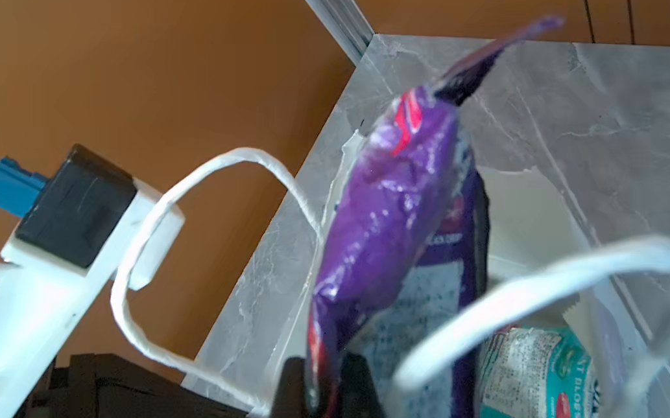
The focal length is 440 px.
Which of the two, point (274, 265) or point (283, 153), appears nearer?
point (274, 265)

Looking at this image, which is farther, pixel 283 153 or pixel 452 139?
pixel 283 153

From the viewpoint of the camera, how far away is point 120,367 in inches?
7.76

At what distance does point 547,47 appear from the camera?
503 millimetres

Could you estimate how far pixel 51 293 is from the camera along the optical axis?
150 millimetres

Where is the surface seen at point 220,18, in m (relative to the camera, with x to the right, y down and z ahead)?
(-0.147, -0.230, 0.528)

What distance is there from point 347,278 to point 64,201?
110 millimetres

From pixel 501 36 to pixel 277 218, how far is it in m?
0.381

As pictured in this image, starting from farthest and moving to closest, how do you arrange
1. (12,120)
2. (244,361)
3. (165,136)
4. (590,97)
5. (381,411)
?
(244,361) > (165,136) > (590,97) > (12,120) > (381,411)

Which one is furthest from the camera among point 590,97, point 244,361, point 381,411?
point 244,361

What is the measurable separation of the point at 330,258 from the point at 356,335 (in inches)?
0.61

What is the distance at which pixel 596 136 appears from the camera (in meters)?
0.437

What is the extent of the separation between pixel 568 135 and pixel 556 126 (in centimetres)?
1.6

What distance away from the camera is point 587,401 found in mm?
246

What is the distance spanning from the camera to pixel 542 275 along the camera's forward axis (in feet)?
0.367

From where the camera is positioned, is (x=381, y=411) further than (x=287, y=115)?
No

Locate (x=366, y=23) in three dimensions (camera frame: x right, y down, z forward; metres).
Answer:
(0.050, -0.278, 0.659)

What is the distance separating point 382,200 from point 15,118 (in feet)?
1.545

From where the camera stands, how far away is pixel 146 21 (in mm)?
469

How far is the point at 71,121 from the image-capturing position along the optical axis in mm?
452

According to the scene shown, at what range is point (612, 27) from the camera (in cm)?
44.3

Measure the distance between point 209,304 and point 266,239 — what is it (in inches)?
4.57

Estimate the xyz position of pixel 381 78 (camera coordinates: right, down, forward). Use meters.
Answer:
(0.069, -0.186, 0.635)
